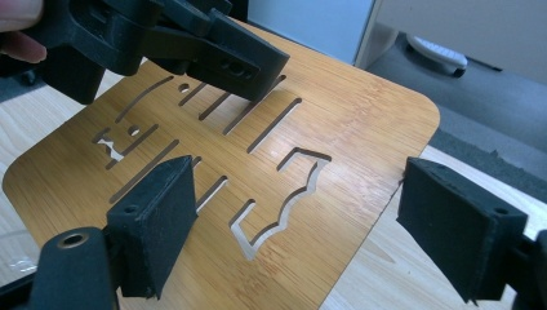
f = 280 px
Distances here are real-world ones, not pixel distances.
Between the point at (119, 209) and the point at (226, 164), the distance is 4.2 cm.
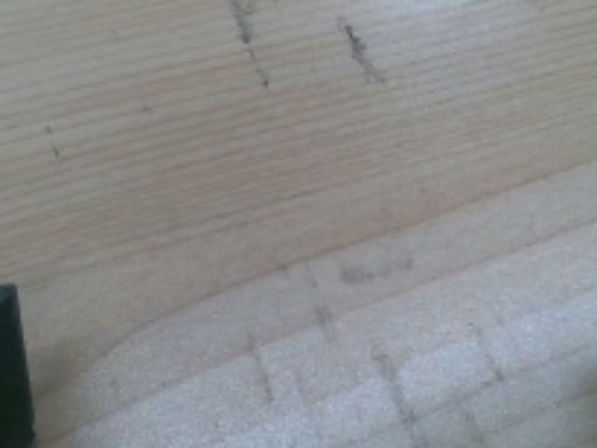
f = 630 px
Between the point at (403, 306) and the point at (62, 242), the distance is 6.0 cm.
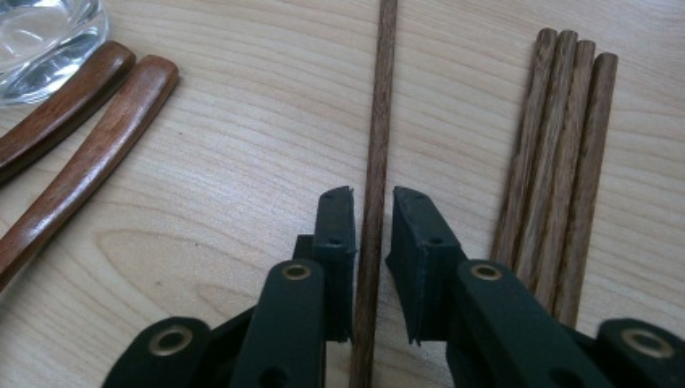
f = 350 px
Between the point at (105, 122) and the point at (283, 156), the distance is 6.5 cm.
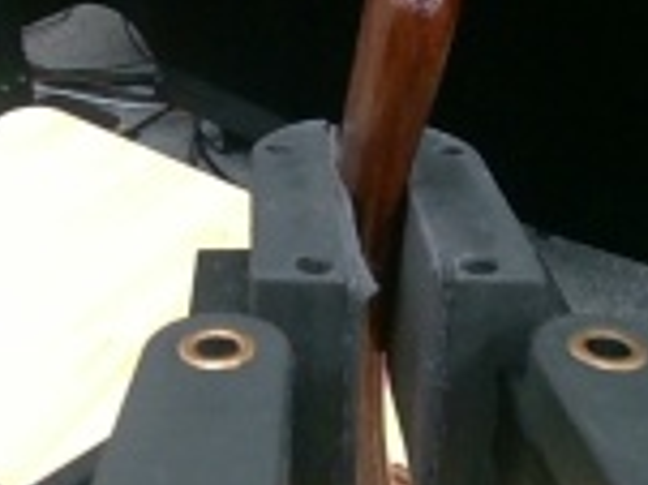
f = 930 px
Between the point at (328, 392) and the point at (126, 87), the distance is 163.4 cm.
